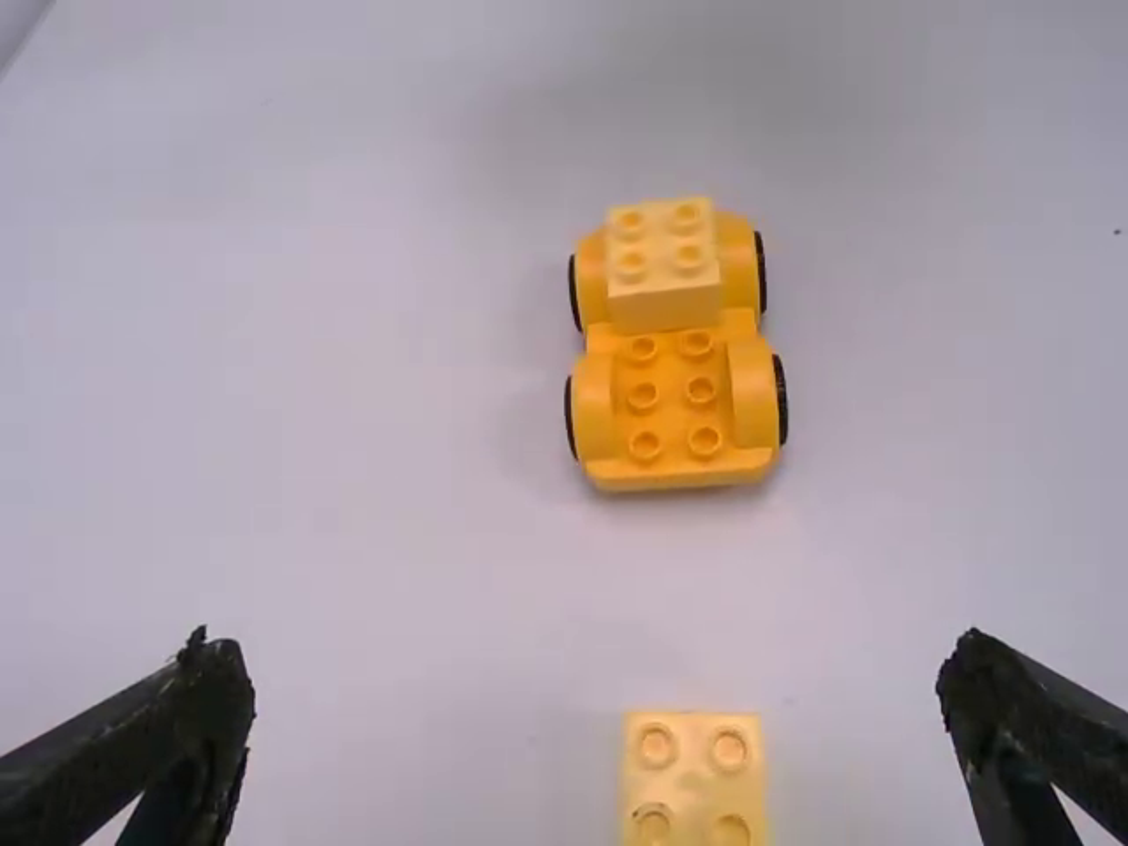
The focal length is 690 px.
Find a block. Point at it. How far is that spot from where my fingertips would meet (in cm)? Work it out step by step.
Where the fingertips would meet: at (582, 679), depth ≈ 9.5 cm
Block: at (691, 779), depth ≈ 15.0 cm
Ahead = object depth - fingertip depth = 15.0 - 9.5 = 5.5 cm
Right of the fingertips ≈ 2.4 cm
Down from the fingertips ≈ 4.2 cm
Distance = √(ahead² + right² + down²) = √(5.5² + 2.4² + 4.2²) = 7.3 cm
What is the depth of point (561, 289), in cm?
25.0
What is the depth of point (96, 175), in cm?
35.0
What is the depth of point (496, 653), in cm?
19.1
